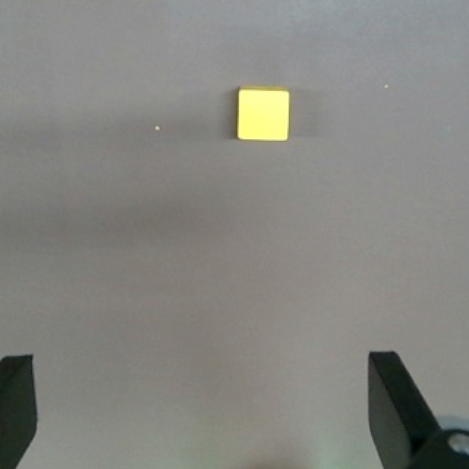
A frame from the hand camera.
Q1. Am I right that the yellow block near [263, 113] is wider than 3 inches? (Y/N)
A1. N

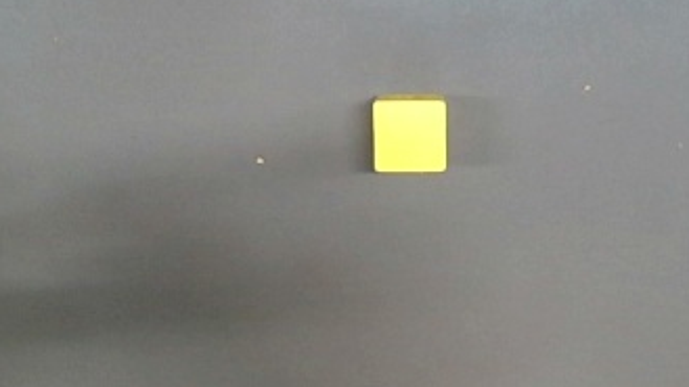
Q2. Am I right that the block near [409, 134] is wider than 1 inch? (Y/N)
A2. Y

